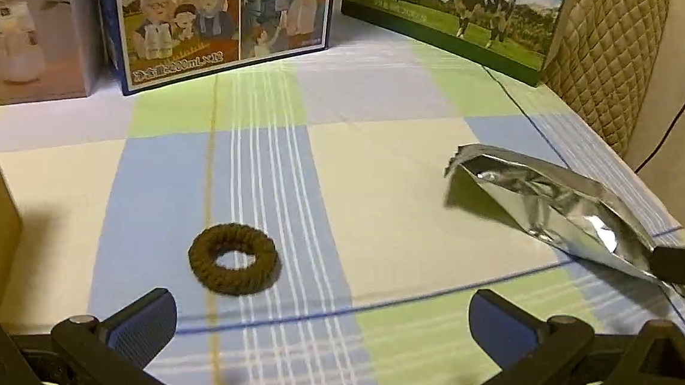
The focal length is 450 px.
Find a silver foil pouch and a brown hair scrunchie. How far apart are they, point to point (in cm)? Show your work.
Silver foil pouch: pixel (564, 208), depth ≈ 25.7 cm
Brown hair scrunchie: pixel (223, 238), depth ≈ 24.9 cm
Offset across the image ≈ 21.1 cm
Depth offset = 25.7 − 24.9 = 0.8 cm
Straight-line distance = √(offset across the image² + depth offset²) = √(21.1² + 0.8²) = 21.1 cm
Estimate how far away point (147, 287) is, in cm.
23.2
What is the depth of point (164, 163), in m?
0.313
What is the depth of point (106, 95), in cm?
37.7
